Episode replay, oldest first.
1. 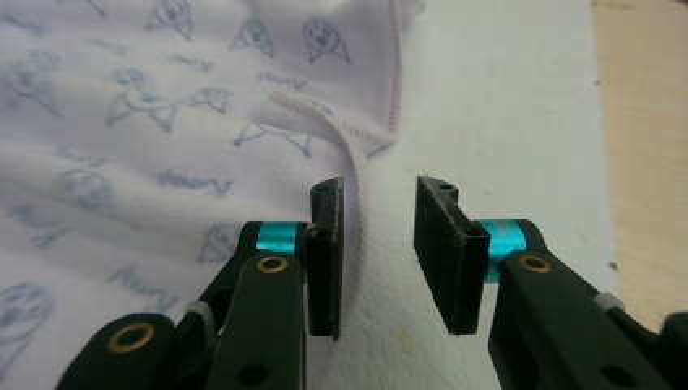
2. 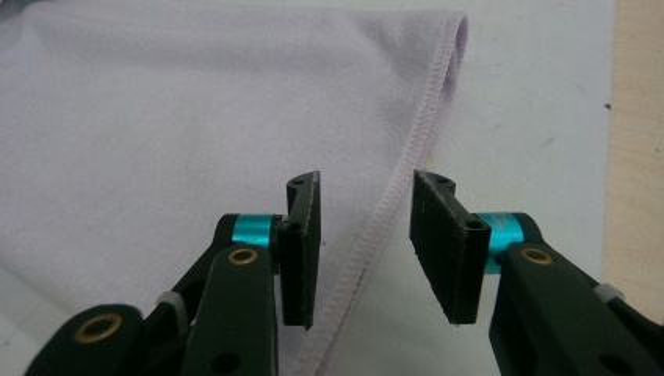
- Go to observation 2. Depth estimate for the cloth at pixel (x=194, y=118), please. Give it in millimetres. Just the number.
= 185
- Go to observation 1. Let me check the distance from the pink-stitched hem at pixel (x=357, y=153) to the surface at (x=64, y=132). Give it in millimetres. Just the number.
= 115
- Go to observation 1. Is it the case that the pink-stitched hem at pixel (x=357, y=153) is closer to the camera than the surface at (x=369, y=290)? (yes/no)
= No.
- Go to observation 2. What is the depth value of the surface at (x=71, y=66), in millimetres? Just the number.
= 226
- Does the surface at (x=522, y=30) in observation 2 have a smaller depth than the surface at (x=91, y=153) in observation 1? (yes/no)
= No.
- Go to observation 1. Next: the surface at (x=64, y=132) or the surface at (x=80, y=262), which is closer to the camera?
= surface at (x=80, y=262)
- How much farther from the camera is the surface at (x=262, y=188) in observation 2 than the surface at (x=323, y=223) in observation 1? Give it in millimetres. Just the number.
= 78
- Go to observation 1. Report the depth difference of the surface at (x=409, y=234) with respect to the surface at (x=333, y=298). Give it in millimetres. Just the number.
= 65
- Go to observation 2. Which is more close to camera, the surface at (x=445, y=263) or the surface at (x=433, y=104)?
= surface at (x=445, y=263)
